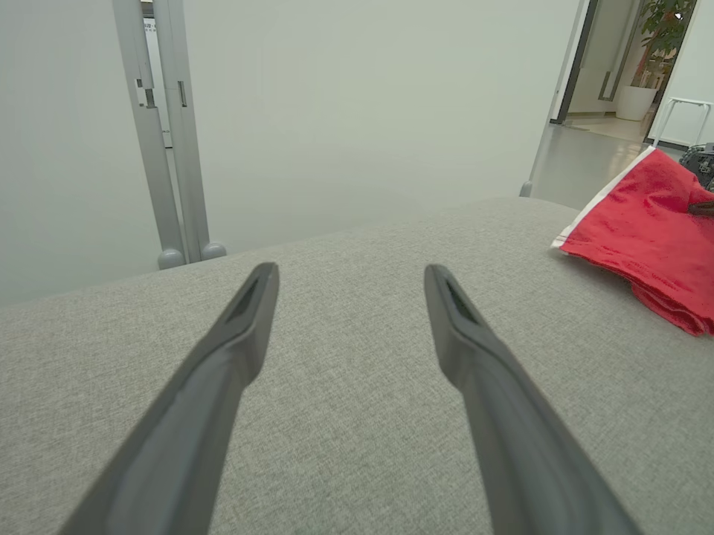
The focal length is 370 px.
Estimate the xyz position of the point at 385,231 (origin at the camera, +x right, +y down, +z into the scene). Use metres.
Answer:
(0.033, -0.043, 0.424)

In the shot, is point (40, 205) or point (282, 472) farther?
point (40, 205)

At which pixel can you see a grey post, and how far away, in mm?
[157, 151], 520 mm

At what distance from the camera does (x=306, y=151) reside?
65.1 cm

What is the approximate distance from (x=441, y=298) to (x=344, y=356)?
0.149m

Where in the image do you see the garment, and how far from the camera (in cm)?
(674, 253), 32.5 cm

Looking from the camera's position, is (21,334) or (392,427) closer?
(392,427)

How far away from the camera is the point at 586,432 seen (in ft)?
0.662

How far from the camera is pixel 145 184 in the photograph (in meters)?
0.531

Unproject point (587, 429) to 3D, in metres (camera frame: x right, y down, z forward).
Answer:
(0.126, 0.088, 0.203)

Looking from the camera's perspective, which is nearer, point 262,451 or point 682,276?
point 262,451

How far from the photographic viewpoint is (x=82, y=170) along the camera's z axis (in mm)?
477

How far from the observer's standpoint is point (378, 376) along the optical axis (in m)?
0.218

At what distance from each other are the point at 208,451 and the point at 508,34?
993mm

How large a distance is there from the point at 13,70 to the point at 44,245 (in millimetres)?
232

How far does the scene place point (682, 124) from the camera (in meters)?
2.937

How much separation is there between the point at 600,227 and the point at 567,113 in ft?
13.205

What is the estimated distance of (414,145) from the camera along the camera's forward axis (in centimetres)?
78.9

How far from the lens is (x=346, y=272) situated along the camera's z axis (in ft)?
1.064
